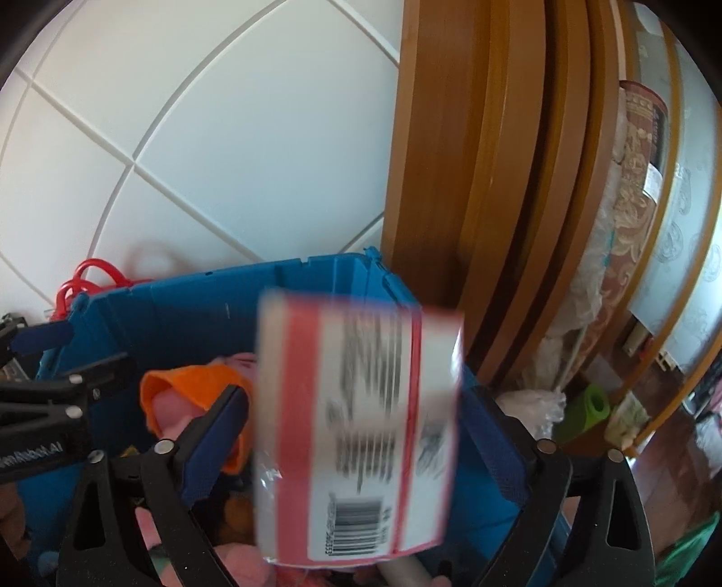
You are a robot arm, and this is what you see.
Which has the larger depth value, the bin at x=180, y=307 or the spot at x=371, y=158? The spot at x=371, y=158
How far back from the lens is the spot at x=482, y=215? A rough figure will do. ~36 cm
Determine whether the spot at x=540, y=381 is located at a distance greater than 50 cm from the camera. Yes
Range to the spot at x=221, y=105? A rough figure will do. ~29 cm
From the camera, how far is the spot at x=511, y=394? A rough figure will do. ~60 cm
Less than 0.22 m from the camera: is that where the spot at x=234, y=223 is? No
